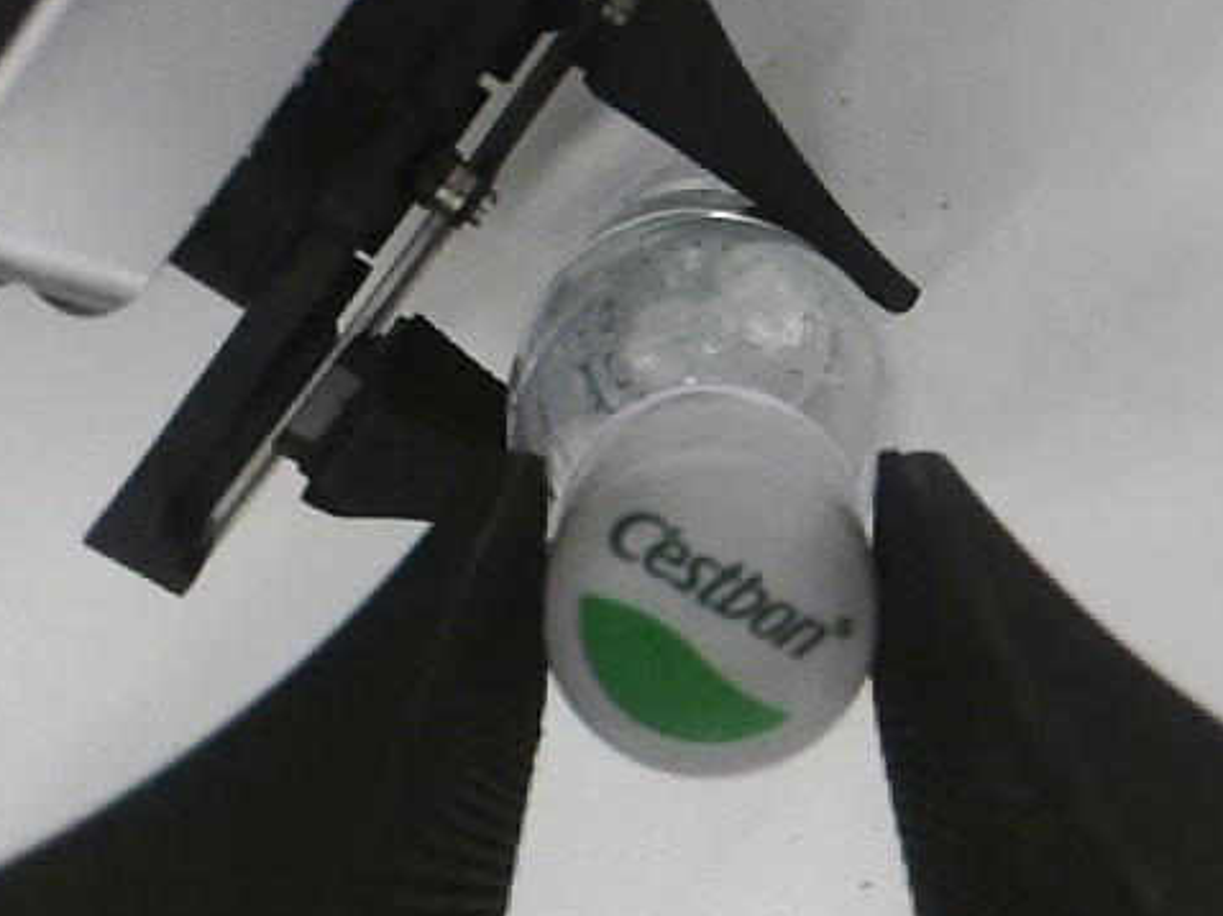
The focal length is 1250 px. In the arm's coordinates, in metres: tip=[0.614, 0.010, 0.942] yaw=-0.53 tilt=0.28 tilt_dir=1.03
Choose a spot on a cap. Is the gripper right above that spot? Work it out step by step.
Cap: pixel (710, 602)
Spot straight below the gripper: (715, 549)
Error right in the picture ≈ 0.000 m
Error up in the picture ≈ -0.001 m
Picture right, in the arm's axes = (cos(yaw), sin(yaw)) = (cos(-0.53), sin(-0.53)) = (0.863, -0.506)
Picture up, in the arm's axes = (-sin(yaw), cos(yaw)) = (0.506, 0.863)
Move = error right * picture right + error up * picture up = 0.000 * (0.863, -0.506) + (-0.001) * (0.506, 0.863) = (-0.001, -0.001) m
Goal = tip + move = (0.614, 0.010) + (-0.001, -0.001) = (0.613, 0.009) m
Length of the move = sqrt((-0.001)^2 + (-0.001)^2) = 0.001 m
Lined up (within 0.02 m)? 0.001 < 0.02, so yes
